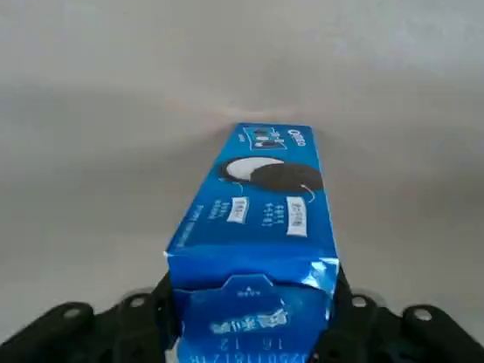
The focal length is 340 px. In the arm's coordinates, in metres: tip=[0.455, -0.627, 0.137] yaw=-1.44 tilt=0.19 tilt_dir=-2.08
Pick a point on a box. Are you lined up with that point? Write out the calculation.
Box: pixel (252, 258)
Spot straight below the gripper: (260, 268)
Error right in the picture ≈ -0.005 m
Error up in the picture ≈ 0.030 m
Picture right, in the arm's axes = (cos(yaw), sin(yaw)) = (cos(-1.44), sin(-1.44)) = (0.130, -0.991)
Picture up, in the arm's axes = (-sin(yaw), cos(yaw)) = (0.991, 0.130)
Move = error right × picture right + error up × picture up = -0.005 × (0.130, -0.991) + 0.030 × (0.991, 0.130) = (0.029, 0.009) m
New position = tip + move = (0.455, -0.627) + (0.029, 0.009) = (0.484, -0.618) m
Length of the move = √(0.029² + 0.009²) = 0.030 m
Lined up (within 0.02 m)? 0.030 ≥ 0.02, so no
